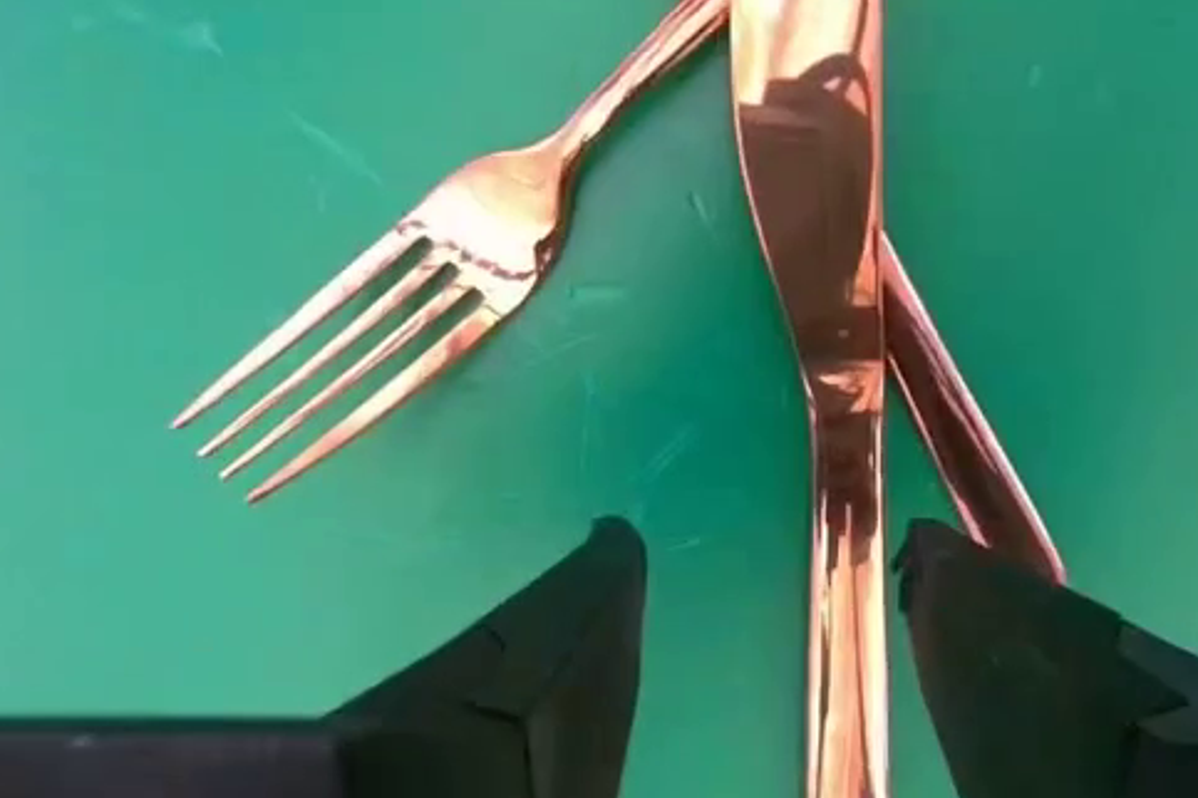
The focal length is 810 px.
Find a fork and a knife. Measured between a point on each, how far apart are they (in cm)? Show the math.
Fork: at (487, 219), depth: about 11.4 cm
Knife: at (807, 13), depth: about 10.4 cm
Gap in the image plane: about 5.0 cm
Depth gap = 11.4 - 10.4 = 1.0 cm
Total distance = sqrt(gap in the image plane^2 + depth gap^2) = sqrt(5.0^2 + 1.0^2) = 5.1 cm
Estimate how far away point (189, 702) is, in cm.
13.4
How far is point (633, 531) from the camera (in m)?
0.10
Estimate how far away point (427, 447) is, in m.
0.12
